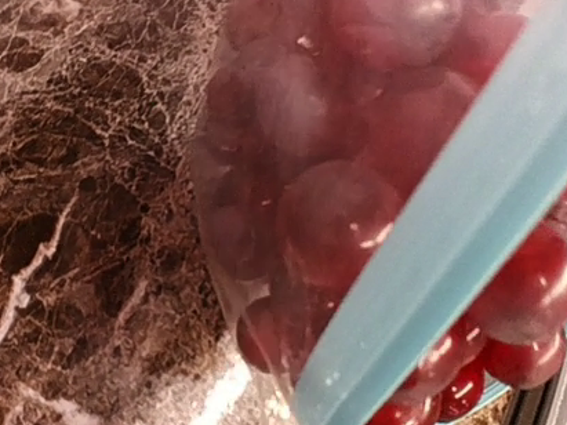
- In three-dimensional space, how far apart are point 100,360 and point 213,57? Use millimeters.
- Roughly 123 mm.
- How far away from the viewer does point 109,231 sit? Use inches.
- The camera is 5.7 in from point 109,231.
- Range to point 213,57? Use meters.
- It's roughly 0.184 m from the lens.
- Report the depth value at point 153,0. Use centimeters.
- Maybe 17.4 cm.
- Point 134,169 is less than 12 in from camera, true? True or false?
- true
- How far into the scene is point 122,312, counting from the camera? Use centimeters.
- It's roughly 14.2 cm from the lens.
